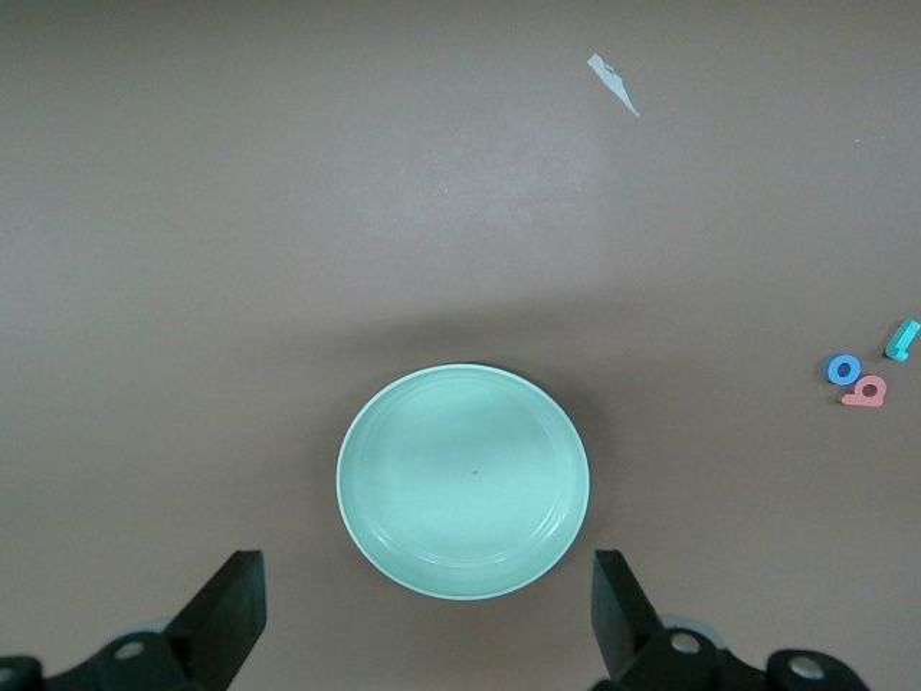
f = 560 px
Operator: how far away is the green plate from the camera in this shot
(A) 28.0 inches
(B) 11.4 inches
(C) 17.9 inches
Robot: (C)
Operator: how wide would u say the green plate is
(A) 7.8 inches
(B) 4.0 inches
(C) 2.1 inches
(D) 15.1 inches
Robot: (A)
